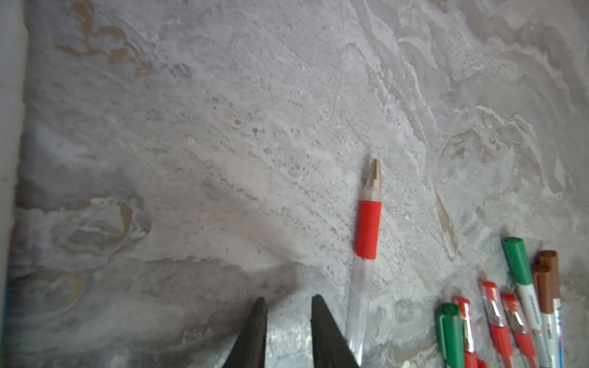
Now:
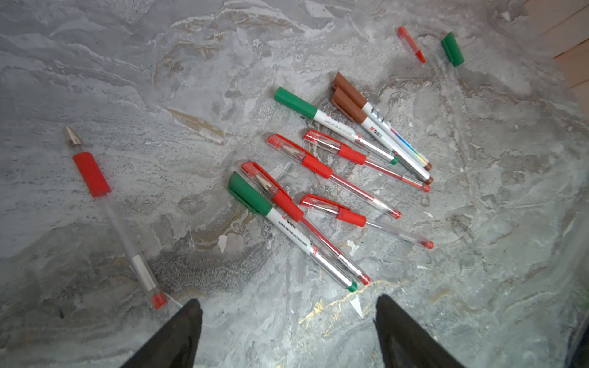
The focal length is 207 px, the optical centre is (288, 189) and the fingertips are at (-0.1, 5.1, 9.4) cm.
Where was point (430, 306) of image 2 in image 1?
out of view
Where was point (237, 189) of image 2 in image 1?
[451, 330]
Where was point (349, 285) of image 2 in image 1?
out of view
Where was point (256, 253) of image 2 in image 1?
out of view
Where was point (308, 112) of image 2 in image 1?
[523, 278]
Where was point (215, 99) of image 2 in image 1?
[468, 209]
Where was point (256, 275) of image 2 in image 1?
out of view
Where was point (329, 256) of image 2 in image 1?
out of view
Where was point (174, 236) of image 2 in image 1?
[377, 338]
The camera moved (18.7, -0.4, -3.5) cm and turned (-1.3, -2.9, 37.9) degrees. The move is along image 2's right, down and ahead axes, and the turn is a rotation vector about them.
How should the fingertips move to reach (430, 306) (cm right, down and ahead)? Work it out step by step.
Match in image 1: out of view, so can't triangulate
Depth by eye ~ 21.1 cm
Right of the camera ~ 14.6 cm
Down from the camera ~ 11.2 cm
Offset = (right, down, depth) - fingertips = (14.6, 11.2, 21.1) - (-0.1, 5.1, 9.4) = (14.7, 6.1, 11.7) cm
Between the fingers? no
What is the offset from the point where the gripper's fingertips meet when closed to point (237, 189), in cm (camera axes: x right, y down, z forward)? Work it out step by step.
Match in image 1: (451, 330)
Lens distortion: small
Corrected for the turn = (451, 330) rotated by (1.3, 2.9, -37.9) degrees = (521, 193)
Shift in x = 521 - 237 = 284 px
Pixels from centre = 521 - 288 = 233 px
Depth = (focal length * move right - pixels from centre * move ahead) / shift = (207 * 18.7 - 233 * (-3.5)) / 284 = (3870.9 - (-815.5)) / 284 = 4686.4 / 284 = 16.5 cm
Right of the camera = (x - centre x) * depth / focal length = (237 - 288) * 16.5 / 207 = -4.1 cm
Down from the camera = (y - centre y) * depth / focal length = (189 - 189) * 16.5 / 207 = 0.0 cm
Offset = (right, down, depth) - fingertips = (-4.1, 0.0, 16.5) - (-0.1, 5.1, 9.4) = (-4.0, -5.1, 7.1) cm
Between the fingers? no
